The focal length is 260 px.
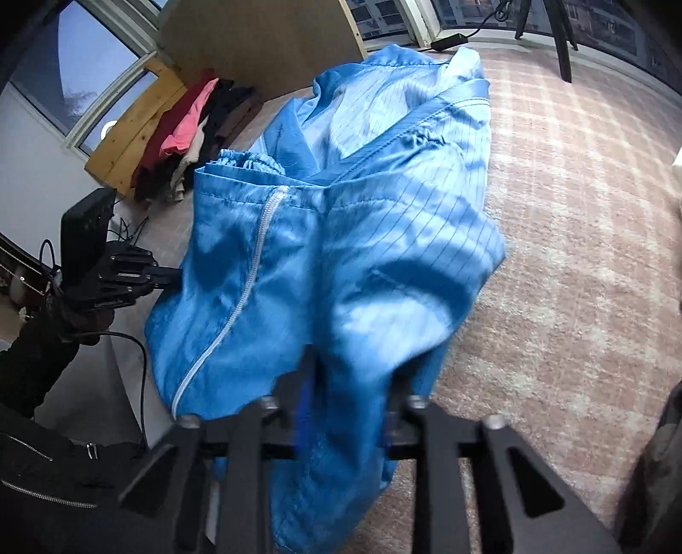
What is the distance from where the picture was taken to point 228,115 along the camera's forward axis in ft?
1.258

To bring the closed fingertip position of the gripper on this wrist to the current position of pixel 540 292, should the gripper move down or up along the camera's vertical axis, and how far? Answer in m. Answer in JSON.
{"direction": "up", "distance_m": 0.031}

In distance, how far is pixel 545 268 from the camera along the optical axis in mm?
112

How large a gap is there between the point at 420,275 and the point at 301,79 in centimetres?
52.8

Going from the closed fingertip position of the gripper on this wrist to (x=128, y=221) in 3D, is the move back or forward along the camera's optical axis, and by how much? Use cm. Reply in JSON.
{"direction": "forward", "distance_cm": 40.5}

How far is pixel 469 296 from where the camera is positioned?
0.309 ft

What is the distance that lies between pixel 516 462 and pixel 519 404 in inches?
2.65

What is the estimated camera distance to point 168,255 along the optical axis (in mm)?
344

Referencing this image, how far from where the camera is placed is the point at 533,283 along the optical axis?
0.113 m

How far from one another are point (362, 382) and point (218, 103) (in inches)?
20.67

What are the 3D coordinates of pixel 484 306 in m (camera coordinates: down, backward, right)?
(0.013, -0.123, 0.076)

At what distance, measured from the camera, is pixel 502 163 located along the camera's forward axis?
0.489 ft

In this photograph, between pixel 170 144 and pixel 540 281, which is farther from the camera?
pixel 170 144

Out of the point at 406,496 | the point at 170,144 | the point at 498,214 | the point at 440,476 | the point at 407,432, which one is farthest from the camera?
the point at 170,144

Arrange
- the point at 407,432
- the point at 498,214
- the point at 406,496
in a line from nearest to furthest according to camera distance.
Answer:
the point at 407,432, the point at 406,496, the point at 498,214

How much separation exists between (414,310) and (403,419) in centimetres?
4.1

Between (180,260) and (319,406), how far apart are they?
309 mm

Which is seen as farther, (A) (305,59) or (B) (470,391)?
(A) (305,59)

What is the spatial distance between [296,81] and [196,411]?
0.575 metres

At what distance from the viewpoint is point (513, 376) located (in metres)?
0.101

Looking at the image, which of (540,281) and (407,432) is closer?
(407,432)

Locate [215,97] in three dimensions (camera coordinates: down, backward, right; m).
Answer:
(-0.352, -0.363, -0.239)

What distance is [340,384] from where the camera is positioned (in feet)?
0.288

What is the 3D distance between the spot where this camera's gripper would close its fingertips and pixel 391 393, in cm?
5.1

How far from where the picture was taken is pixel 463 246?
93 mm

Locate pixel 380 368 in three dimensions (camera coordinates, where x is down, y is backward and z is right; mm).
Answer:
(29, -84, 13)

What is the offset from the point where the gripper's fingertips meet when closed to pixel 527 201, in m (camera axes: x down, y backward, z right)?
(-0.089, -0.001, 0.119)
